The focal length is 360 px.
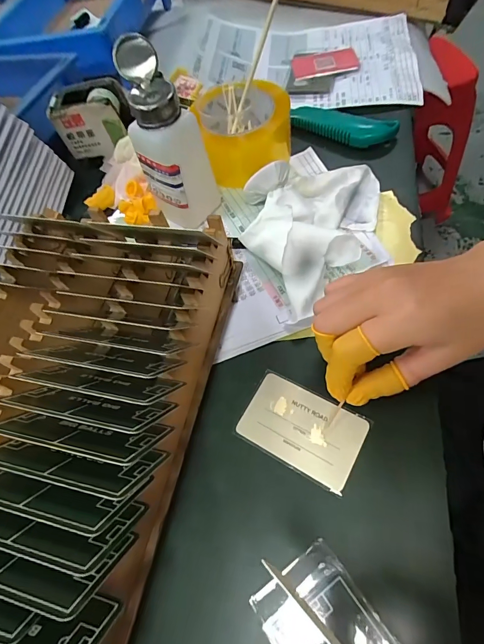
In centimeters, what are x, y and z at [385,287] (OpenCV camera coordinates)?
(8.7, -2.1, 21.8)

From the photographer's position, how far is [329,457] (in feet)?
0.823

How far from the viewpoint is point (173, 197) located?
1.123 feet

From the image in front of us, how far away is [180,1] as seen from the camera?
0.626 m

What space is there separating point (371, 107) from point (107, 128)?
311 mm

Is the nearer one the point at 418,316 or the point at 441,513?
the point at 418,316

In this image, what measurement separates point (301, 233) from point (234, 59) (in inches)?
12.99

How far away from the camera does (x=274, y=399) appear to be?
0.911 ft

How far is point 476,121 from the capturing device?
1392 mm

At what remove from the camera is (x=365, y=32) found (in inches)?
19.40

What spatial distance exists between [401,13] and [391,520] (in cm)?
63.1

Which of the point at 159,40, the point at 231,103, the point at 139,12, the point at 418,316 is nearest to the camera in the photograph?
the point at 418,316

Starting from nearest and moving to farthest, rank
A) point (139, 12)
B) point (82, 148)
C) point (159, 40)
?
1. point (82, 148)
2. point (139, 12)
3. point (159, 40)

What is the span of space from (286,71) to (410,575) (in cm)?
57.0

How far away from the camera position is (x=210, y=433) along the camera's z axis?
0.877 feet

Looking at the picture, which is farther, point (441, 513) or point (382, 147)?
point (382, 147)

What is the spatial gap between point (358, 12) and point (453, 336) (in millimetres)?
572

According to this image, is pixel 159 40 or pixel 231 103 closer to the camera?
pixel 231 103

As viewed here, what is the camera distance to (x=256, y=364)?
29.4cm

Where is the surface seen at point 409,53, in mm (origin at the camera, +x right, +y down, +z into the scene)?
(212, -340, 451)

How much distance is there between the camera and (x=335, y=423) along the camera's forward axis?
26.0cm

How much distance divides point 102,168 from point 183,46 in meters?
0.297

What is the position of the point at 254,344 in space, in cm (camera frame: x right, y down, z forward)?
(1.0, 1.9, 30.3)
